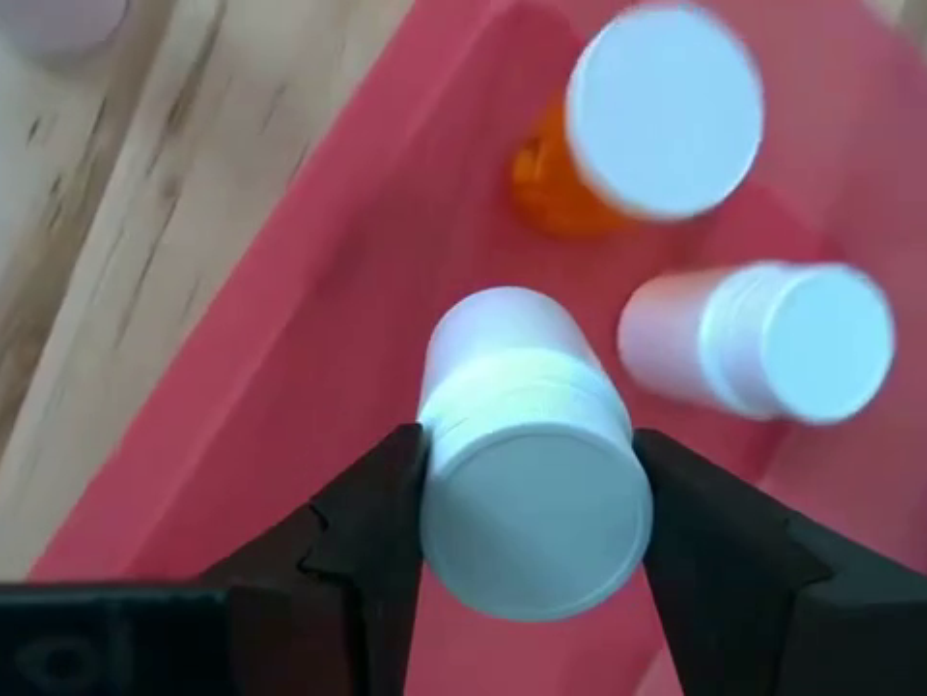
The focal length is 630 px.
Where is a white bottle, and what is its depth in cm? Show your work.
Location: (539, 501)
Opposite edges: (432, 455), (633, 452)
Size in pixels = sqrt((633 - 432)^2 + (455 - 452)^2) = 201 px
Physical size ≈ 2.9 cm
Depth = focal length * physical size / size in pixels = 630 * 2.9 / 201 = 9.1 cm
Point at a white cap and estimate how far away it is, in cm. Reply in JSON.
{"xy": [663, 87], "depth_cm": 13.7}
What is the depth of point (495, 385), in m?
0.099
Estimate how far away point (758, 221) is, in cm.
21.8
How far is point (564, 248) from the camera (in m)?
0.203
